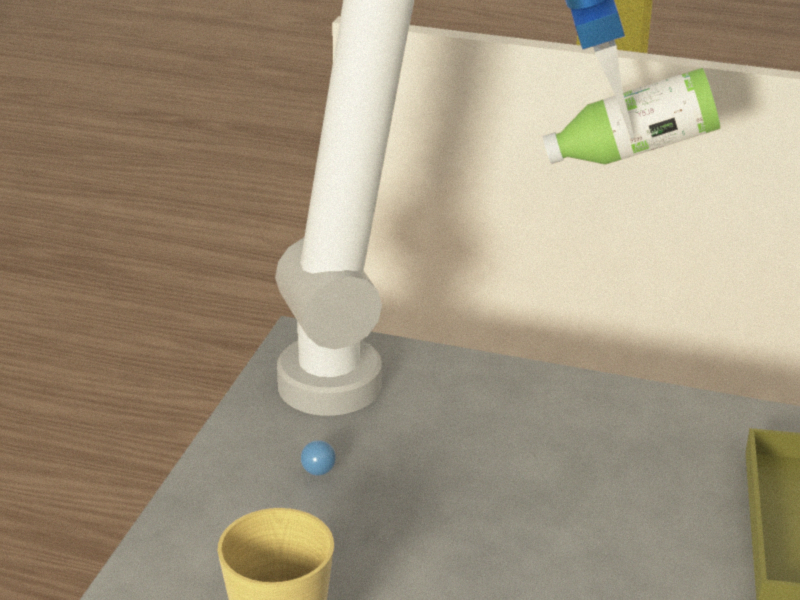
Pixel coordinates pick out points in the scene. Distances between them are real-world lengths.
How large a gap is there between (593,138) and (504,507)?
376 mm

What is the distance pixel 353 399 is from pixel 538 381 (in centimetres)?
19.8

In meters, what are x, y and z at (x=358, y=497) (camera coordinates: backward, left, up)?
(-1.364, 0.038, -0.181)

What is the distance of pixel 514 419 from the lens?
146.8 centimetres

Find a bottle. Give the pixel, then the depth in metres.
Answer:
(649, 120), 1.449 metres

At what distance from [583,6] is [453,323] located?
53.5 centimetres

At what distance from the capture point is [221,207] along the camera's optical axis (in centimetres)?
333.0

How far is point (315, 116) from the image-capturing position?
147.53 inches

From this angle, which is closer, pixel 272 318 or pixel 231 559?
pixel 231 559

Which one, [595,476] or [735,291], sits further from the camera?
[735,291]

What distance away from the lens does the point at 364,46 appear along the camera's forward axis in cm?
130.4

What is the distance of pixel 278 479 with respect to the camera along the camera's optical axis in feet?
4.545

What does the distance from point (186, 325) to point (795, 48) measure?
210.8 centimetres

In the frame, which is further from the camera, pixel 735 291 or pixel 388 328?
pixel 388 328

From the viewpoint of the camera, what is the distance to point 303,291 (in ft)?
4.622

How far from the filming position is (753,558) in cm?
129.5

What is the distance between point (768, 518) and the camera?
1338 millimetres

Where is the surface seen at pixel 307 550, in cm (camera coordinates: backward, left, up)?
(-117.9, 7.3, -19.9)
